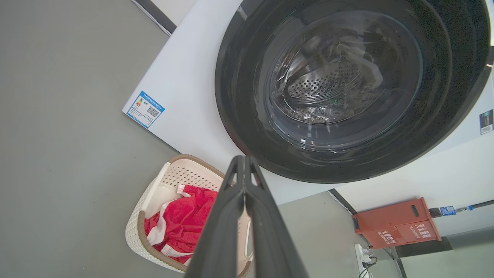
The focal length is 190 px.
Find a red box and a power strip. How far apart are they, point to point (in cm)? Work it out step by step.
Red box: at (397, 223), depth ~ 115.4 cm
Power strip: at (364, 255), depth ~ 108.8 cm
Difference across the image ~ 29.7 cm
Depth difference = 115.4 - 108.8 = 6.6 cm
Total distance = sqrt(difference across the image**2 + depth difference**2) = sqrt(29.7**2 + 6.6**2) = 30.4 cm
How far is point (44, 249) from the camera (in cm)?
31.6
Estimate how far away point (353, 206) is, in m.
1.351
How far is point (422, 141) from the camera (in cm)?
38.6
